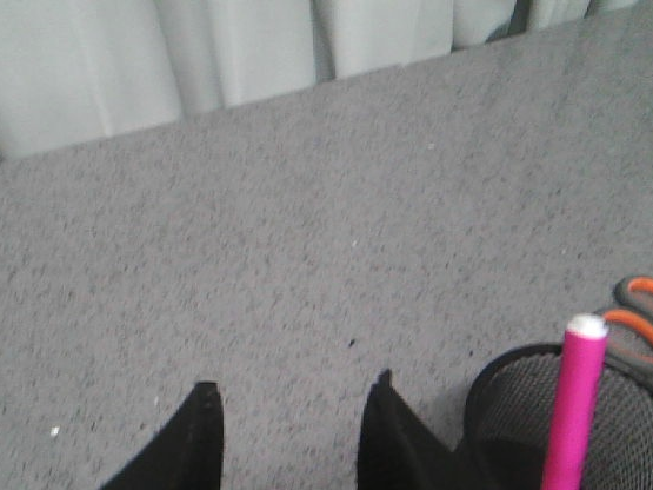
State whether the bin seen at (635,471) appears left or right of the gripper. That's right.
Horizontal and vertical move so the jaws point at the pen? That's 11.6 centimeters to the right and 7.8 centimeters down.
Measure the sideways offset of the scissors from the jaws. Approximately 22.3 centimeters to the right.
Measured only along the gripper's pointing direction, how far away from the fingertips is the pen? The pen: 10.2 centimeters.
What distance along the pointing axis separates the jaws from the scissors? The scissors: 23.2 centimeters.
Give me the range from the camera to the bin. That's 25.7 centimeters.
